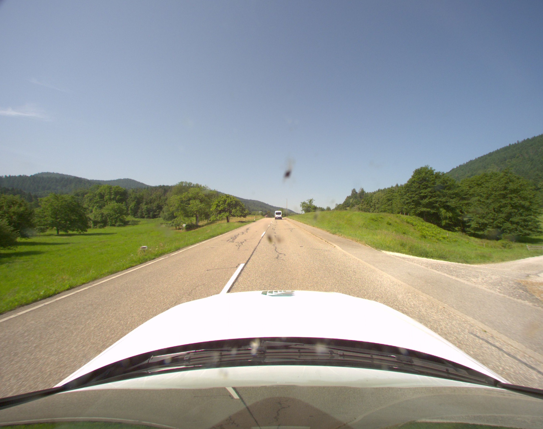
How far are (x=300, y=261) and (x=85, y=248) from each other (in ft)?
138

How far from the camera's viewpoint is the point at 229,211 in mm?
43534

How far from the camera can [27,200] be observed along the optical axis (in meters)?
41.6

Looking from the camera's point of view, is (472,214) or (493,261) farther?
(472,214)

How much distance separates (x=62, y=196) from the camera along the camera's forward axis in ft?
233

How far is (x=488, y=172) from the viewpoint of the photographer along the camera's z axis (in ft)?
197

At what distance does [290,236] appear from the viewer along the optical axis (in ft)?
46.3

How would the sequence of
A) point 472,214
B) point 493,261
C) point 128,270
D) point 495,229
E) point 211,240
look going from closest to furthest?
point 128,270 → point 211,240 → point 493,261 → point 495,229 → point 472,214

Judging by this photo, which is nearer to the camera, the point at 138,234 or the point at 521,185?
the point at 521,185

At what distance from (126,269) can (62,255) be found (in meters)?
30.6

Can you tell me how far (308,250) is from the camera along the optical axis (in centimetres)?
877

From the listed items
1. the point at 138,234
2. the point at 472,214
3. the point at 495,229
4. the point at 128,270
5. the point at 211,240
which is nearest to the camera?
the point at 128,270

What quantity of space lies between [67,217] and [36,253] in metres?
53.5

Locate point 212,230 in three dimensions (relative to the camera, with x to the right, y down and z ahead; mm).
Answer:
(-9349, 2498, 30338)

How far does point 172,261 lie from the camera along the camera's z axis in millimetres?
7680

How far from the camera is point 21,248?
34778 mm

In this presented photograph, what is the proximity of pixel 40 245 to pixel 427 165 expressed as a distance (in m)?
97.7

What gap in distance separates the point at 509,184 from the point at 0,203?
362ft

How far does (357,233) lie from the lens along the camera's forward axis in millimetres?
13991

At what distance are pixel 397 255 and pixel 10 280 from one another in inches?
1008

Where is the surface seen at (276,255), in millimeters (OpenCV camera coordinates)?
(56, 1587, 7664)

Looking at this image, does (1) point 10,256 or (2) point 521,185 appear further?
(2) point 521,185

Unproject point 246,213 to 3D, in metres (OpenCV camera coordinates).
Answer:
(-5.86, -0.03, 41.85)
